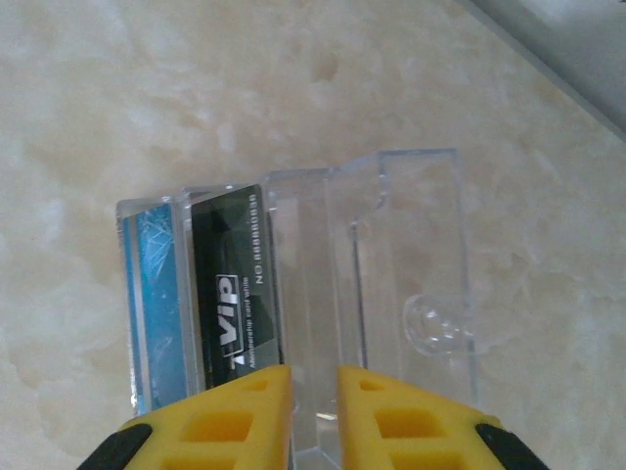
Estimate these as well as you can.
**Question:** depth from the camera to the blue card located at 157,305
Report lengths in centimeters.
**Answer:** 13.9 cm

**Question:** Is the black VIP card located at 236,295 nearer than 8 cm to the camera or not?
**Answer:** nope

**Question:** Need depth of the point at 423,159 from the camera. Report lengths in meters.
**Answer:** 0.213 m

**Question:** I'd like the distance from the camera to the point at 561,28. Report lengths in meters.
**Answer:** 0.236 m

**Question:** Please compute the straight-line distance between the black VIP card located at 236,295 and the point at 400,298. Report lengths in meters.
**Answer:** 0.110 m

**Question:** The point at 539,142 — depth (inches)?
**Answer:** 9.3 in

